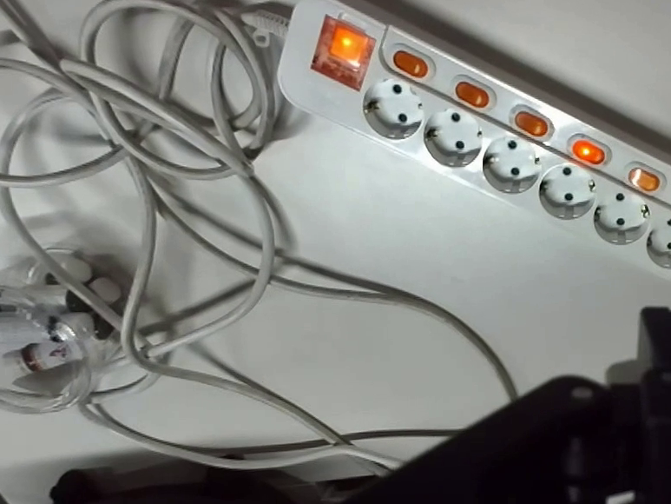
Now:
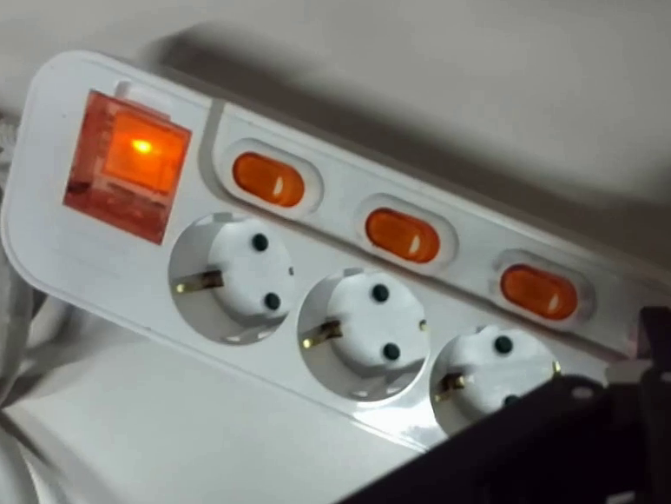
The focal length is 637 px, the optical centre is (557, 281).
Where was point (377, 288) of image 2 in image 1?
[454, 115]
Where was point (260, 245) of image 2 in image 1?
[397, 90]
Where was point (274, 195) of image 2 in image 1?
[414, 72]
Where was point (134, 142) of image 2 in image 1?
[343, 40]
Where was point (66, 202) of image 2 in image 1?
[311, 67]
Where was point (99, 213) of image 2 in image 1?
[326, 73]
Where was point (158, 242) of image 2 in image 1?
[357, 89]
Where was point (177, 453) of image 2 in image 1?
[340, 188]
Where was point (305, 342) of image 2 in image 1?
[425, 139]
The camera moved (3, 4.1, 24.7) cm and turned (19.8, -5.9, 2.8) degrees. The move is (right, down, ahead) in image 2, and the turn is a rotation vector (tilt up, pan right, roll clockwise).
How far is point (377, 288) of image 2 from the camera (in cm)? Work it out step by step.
Match in image 1: (454, 115)
Lens distortion: small
Without the rotation = (454, 115) rotated by (-19.8, 5.9, -2.8) degrees = (521, 343)
Parallax in x = 521 - 377 = 144 px
Pixels from centre = 521 - 557 = -36 px
Depth = (focal length · move right - pixels from centre · move ahead) / parallax = (637 · 3 - (-36) · 24.7) / 144 = (1911 - (-889.2)) / 144 = 2800.2 / 144 = 19.4 cm
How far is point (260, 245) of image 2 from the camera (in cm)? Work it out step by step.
Match in image 1: (397, 90)
Lens distortion: small
Without the rotation = (397, 90) rotated by (-19.8, 5.9, -2.8) degrees = (467, 323)
Parallax in x = 467 - 260 = 207 px
Pixels from centre = 467 - 557 = -90 px
Depth = (focal length · move right - pixels from centre · move ahead) / parallax = (637 · 3 - (-90) · 24.7) / 207 = (1911 - (-2223)) / 207 = 4134 / 207 = 20.0 cm
